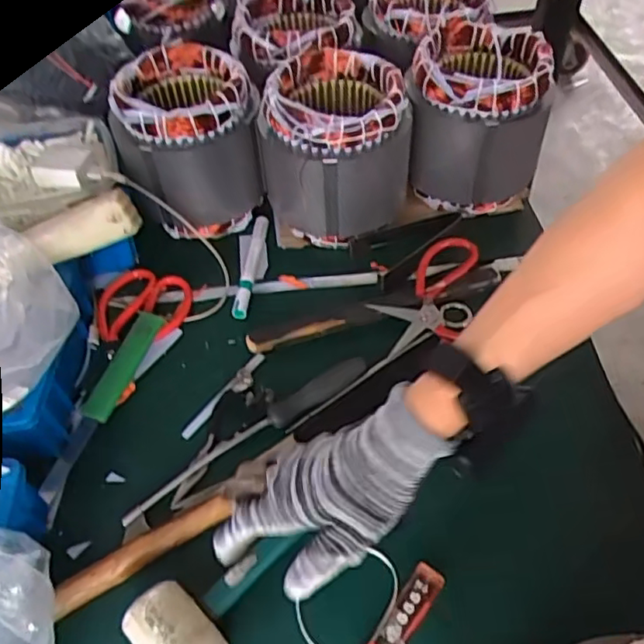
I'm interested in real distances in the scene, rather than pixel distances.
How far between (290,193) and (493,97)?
0.723ft

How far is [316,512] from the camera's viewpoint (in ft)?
1.207

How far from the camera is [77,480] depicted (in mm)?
530

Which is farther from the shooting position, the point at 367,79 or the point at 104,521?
the point at 367,79

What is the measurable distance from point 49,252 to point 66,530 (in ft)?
0.774

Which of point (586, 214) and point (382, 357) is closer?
point (586, 214)

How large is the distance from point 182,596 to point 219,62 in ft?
1.600

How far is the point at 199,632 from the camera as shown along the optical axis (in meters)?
0.415

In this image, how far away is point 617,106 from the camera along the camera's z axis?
2.179 meters

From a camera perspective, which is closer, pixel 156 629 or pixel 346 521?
pixel 346 521

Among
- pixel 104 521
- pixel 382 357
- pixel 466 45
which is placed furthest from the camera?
pixel 466 45

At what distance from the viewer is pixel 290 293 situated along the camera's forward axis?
642mm

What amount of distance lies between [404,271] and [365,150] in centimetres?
13.8

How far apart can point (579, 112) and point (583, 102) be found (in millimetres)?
38

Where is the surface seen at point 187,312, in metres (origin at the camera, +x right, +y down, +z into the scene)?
(-0.138, -0.010, 0.629)

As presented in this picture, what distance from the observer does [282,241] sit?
693 millimetres

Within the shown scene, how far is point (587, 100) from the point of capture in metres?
2.165

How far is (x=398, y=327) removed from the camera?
0.595 metres

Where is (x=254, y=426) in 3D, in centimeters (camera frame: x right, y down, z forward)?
(-6.0, 9.2, 54.1)

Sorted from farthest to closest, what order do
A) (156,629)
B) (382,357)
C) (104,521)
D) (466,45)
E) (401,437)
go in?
(466,45) → (382,357) → (104,521) → (156,629) → (401,437)

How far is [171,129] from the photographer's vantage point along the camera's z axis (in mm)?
569

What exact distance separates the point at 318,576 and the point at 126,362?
30.5cm

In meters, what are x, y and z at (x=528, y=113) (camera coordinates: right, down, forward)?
(0.204, -0.206, 0.606)
